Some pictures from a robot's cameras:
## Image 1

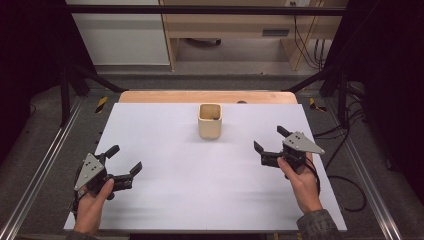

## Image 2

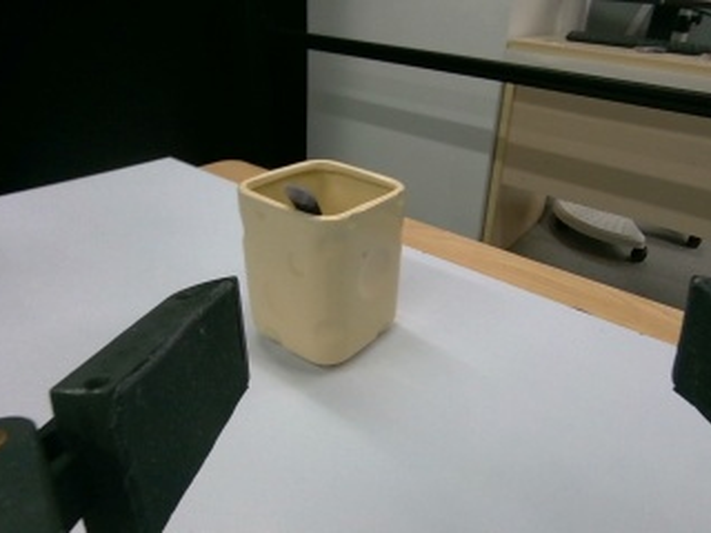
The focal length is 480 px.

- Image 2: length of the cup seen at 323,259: 0.138 m
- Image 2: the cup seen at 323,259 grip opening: 0.096 m
